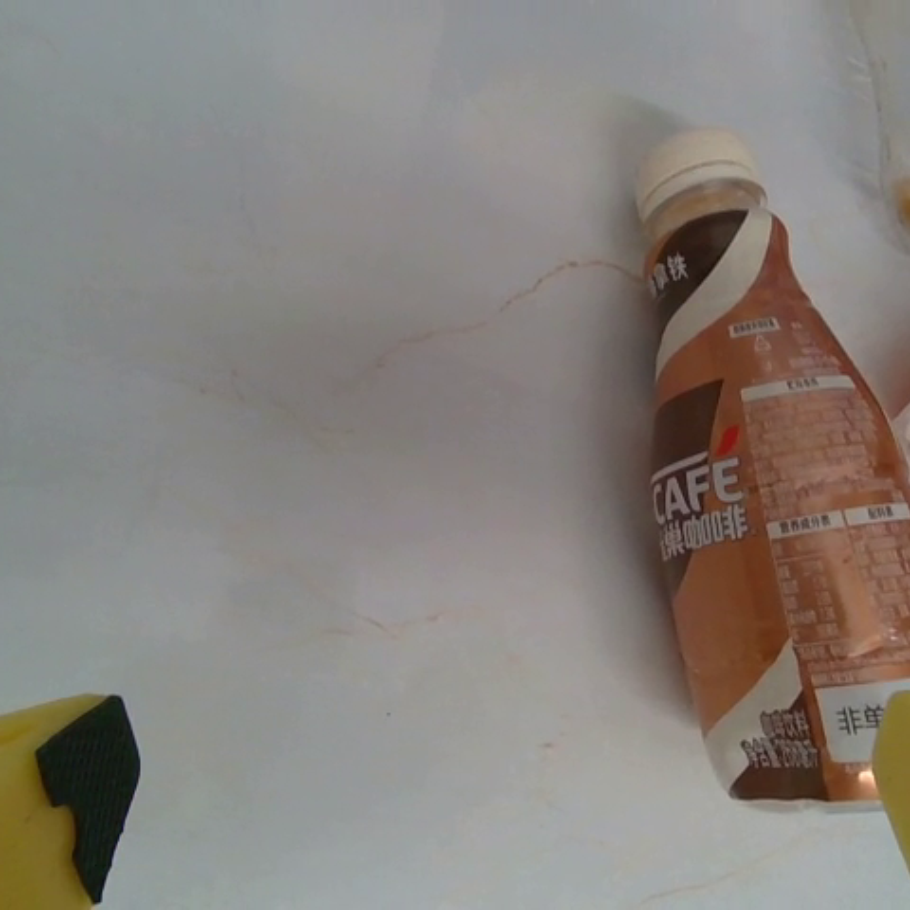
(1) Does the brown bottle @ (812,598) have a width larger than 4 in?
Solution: no
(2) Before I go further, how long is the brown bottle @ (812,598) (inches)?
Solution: 6.3 in
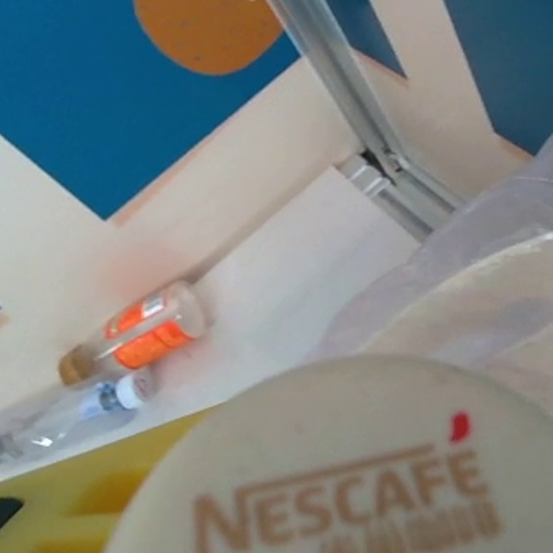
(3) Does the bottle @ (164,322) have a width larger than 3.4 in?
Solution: no
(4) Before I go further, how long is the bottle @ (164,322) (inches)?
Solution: 6.3 in
